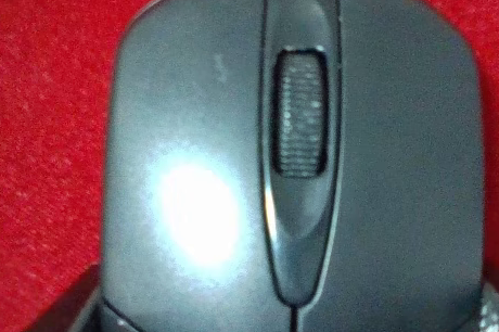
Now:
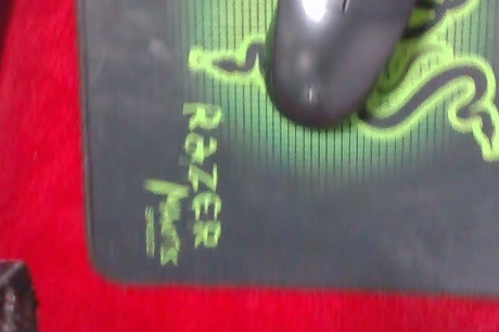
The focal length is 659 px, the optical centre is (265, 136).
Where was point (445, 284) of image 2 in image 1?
out of view
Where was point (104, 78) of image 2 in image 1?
out of view
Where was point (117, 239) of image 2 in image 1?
out of view
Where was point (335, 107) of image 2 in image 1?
out of view
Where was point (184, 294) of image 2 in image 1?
out of view
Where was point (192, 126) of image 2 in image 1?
out of view
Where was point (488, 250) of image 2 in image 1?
out of view
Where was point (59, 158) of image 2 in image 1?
out of view
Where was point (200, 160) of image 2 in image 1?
out of view
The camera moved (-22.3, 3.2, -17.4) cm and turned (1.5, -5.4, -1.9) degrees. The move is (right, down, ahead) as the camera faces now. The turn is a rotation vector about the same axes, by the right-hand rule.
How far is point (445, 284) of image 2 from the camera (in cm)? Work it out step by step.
Match in image 1: out of view, so can't triangulate
Estimated depth ≈ 32.7 cm
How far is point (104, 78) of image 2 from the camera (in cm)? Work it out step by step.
Match in image 1: out of view, so can't triangulate
Estimated depth ≈ 32.0 cm
